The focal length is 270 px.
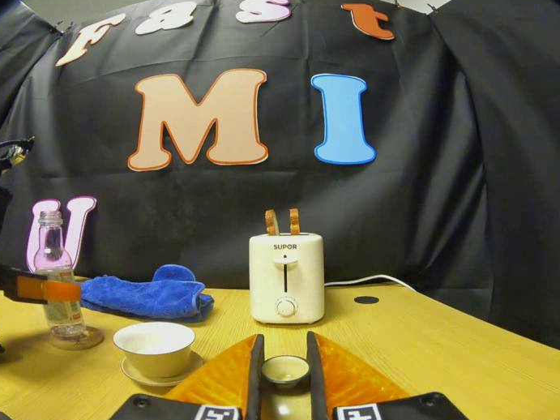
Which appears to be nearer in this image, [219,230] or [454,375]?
[454,375]

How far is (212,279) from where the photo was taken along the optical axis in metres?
0.71

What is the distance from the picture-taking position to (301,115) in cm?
69.5

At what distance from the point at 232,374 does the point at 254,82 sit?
2.529 ft

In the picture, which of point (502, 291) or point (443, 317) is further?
point (502, 291)

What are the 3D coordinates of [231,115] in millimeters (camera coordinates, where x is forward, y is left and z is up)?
(669, 136, 299)

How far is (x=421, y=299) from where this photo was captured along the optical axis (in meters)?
0.51

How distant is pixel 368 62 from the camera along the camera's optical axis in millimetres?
708

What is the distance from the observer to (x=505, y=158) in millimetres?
539

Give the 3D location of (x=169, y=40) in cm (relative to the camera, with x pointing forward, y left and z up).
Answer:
(67.2, 39.4, 68.8)

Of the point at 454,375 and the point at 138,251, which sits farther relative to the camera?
the point at 138,251

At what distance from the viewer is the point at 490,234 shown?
23.62 inches

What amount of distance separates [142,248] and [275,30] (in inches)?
36.48

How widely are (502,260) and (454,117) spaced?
540 mm

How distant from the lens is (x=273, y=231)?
1.736 ft

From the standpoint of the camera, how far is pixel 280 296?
0.42m

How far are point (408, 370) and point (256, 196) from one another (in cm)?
58.8
